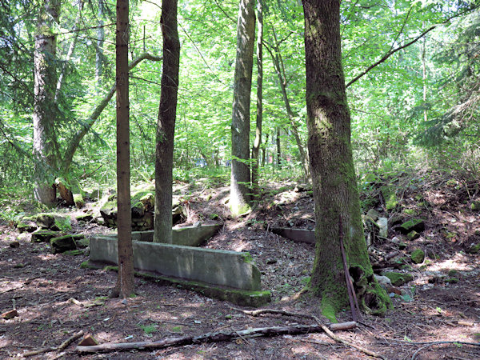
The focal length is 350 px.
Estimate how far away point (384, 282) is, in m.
5.56
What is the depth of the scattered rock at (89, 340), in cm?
352.0
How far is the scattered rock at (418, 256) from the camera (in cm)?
684.4
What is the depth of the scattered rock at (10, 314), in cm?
451.6
